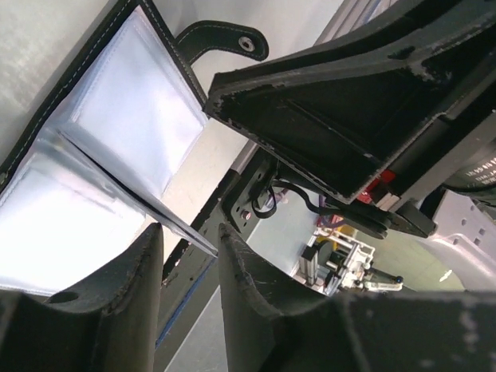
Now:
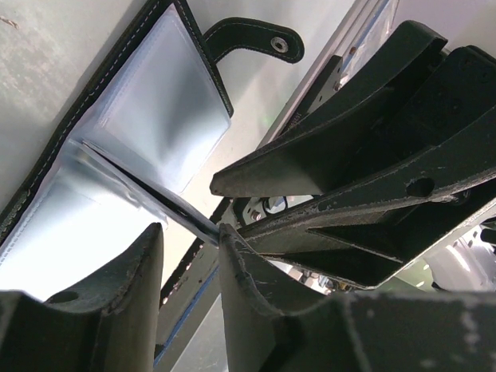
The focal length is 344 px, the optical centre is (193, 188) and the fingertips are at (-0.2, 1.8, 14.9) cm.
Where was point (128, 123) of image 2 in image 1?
[101, 117]
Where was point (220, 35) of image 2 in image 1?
[193, 37]
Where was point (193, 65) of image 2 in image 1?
[164, 64]
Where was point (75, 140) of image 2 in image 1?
[51, 128]
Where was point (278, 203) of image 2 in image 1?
[268, 203]
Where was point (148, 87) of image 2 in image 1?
[119, 83]
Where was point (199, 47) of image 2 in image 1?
[171, 47]
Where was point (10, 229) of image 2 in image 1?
out of view
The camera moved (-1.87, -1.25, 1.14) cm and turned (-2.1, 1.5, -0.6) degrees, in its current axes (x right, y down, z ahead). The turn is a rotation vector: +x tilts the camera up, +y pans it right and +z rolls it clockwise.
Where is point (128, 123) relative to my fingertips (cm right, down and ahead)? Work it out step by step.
In image 1: (101, 117)
Lens distortion: small
Corrected for the turn = (101, 117) rotated by (2.1, -1.5, 0.6) degrees = (91, 102)
Shift in x = 91 - 128 = -37 px
Pixels from centre = 91 - 193 = -102 px
Depth = (focal length * move right - pixels from centre * move ahead) / shift = (344 * (-1.87) - (-102) * 1.14) / (-37) = (-643.28 - (-116.28)) / (-37) = -527 / (-37) = 14.2 cm
Right of the camera = (x - centre x) * depth / focal length = (128 - 193) * 14.2 / 344 = -2.7 cm
Down from the camera = (y - centre y) * depth / focal length = (123 - 188) * 14.2 / 344 = -2.7 cm
From the fingertips = (right, down, depth) - fingertips = (-2.7, -2.7, 14.2) - (-0.2, 1.8, 14.9) = (-2.5, -4.5, -0.7) cm
Would closing now pinch that exact spot? no
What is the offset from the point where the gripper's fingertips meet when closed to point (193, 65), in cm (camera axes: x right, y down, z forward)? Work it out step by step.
In image 1: (164, 64)
Lens distortion: small
Corrected for the turn = (164, 64) rotated by (2.1, -1.5, 0.6) degrees = (156, 49)
Shift in x = 156 - 193 = -37 px
Pixels from centre = 156 - 193 = -37 px
Depth = (focal length * move right - pixels from centre * move ahead) / shift = (344 * (-1.87) - (-37) * 1.14) / (-37) = (-643.28 - (-42.18)) / (-37) = -601.1 / (-37) = 16.2 cm
Right of the camera = (x - centre x) * depth / focal length = (193 - 193) * 16.2 / 344 = 0.0 cm
Down from the camera = (y - centre y) * depth / focal length = (65 - 188) * 16.2 / 344 = -5.8 cm
From the fingertips = (right, down, depth) - fingertips = (0.0, -5.8, 16.2) - (-0.2, 1.8, 14.9) = (0.2, -7.6, 1.3) cm
Would closing now pinch that exact spot? no
